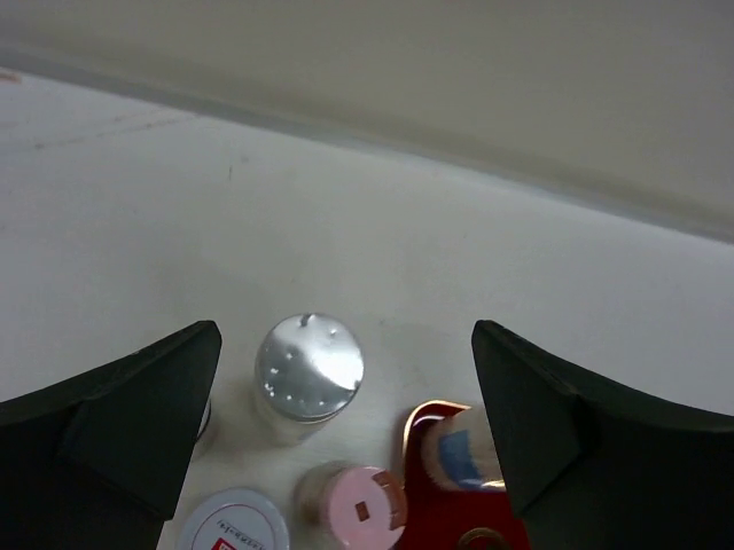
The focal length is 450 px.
pixel (463,367) observed depth: 412 mm
the white-lidded jar at pixel (235,521) distance from lens: 240 mm
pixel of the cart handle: not in the image
far object the silver-capped bottle at pixel (307,364) vs pixel (165,421): the silver-capped bottle at pixel (307,364)
pink-lidded jar pixel: (361,504)
pixel (463,400) depth: 398 mm
